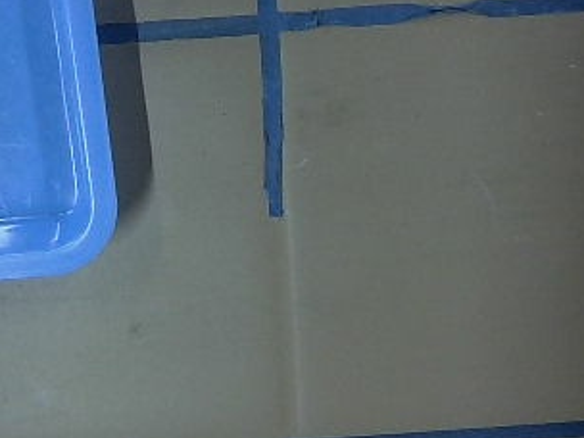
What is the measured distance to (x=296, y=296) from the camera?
488mm

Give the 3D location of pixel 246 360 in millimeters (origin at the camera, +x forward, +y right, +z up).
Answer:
(498, -25, -78)

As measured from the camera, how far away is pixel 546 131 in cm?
46.4

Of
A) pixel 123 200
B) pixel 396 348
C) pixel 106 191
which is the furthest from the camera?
pixel 396 348

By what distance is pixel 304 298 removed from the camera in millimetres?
488

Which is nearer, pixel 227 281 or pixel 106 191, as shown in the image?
pixel 106 191

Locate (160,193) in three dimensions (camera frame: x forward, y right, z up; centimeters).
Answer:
(46.7, -6.9, 1.4)

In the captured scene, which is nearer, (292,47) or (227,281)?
(292,47)

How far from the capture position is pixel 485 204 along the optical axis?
475 mm

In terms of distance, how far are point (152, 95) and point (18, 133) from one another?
7.3 centimetres

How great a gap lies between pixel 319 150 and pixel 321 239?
0.049 metres

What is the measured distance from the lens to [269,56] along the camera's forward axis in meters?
0.447

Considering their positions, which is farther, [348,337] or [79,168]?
[348,337]

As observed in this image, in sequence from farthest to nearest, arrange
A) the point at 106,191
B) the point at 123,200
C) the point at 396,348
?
the point at 396,348 → the point at 123,200 → the point at 106,191

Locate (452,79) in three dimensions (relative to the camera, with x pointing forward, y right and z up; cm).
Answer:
(45.4, 8.3, 7.2)

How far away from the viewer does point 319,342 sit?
1.628ft

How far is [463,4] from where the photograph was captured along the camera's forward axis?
17.44 inches

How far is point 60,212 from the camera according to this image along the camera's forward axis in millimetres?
468

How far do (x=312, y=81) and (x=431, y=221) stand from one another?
10.0 centimetres

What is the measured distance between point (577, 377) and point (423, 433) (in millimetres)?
92

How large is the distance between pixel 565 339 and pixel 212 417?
20.2cm

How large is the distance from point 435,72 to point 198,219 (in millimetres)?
146

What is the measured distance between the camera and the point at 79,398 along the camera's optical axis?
502mm
